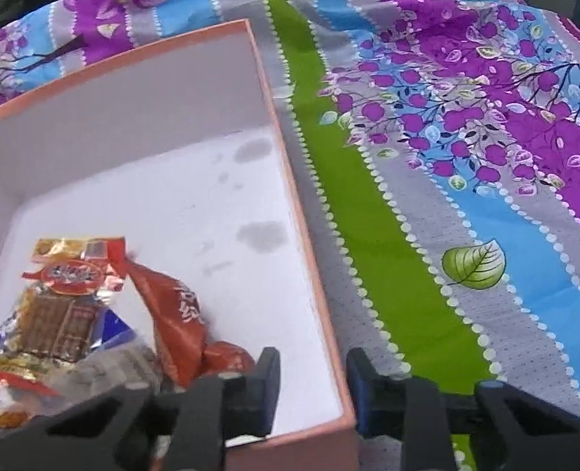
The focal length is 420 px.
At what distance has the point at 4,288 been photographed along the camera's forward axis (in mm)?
334

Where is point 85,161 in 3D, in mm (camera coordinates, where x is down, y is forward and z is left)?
(-80, 403, 216)

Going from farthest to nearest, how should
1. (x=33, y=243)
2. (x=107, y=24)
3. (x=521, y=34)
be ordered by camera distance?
(x=107, y=24), (x=521, y=34), (x=33, y=243)

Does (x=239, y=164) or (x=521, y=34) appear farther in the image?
(x=521, y=34)

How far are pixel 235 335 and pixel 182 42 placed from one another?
25.5 centimetres

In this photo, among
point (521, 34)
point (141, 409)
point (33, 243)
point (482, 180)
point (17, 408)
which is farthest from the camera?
point (521, 34)

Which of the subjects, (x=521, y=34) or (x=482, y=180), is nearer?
(x=482, y=180)

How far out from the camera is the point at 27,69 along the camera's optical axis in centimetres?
48.0

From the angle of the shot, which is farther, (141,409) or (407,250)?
(407,250)

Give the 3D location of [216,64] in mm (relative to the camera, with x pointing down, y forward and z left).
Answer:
(-157, 361, 68)

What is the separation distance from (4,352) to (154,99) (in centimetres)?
26.0

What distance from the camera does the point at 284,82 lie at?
471 millimetres

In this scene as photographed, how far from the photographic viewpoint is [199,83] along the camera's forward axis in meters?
0.372

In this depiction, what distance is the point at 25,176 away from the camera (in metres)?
0.394

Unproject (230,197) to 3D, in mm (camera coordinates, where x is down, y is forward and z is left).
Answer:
(-32, 357, 51)

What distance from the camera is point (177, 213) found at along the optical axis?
35.7cm

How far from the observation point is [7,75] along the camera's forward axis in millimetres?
466

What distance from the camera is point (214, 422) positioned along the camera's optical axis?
0.073 meters

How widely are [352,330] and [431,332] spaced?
4.9 centimetres

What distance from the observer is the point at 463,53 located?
452mm

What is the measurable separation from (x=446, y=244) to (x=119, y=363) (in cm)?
23.3

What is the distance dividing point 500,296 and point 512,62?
32.0cm

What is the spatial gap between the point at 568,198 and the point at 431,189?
0.394 ft
